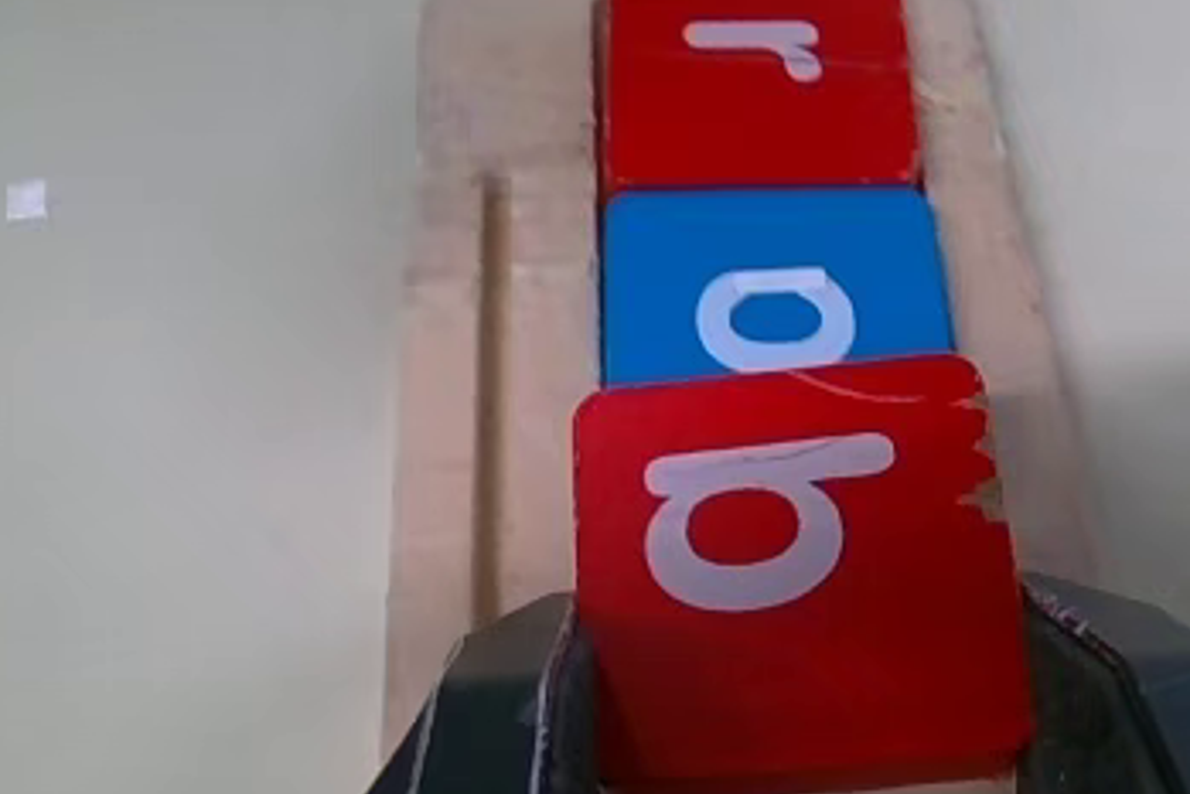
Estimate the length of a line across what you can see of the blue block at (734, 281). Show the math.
Physical size ≈ 3.1 cm
Endpoints: (601, 291), (937, 267)
Apparent size = √((937 − 601)² + (291 − 267)²) = 337 px
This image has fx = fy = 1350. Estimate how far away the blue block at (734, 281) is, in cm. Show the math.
Depth = focal length × physical size ÷ apparent size = 1350 × 3.1 ÷ 337 = 12.4 cm
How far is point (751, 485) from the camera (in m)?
0.099
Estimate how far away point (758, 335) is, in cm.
12.2
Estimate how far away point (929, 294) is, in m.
0.124
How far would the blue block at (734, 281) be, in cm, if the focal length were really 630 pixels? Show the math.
Depth = focal length × physical size ÷ apparent size = 630 × 3.1 ÷ 337 = 5.8 cm
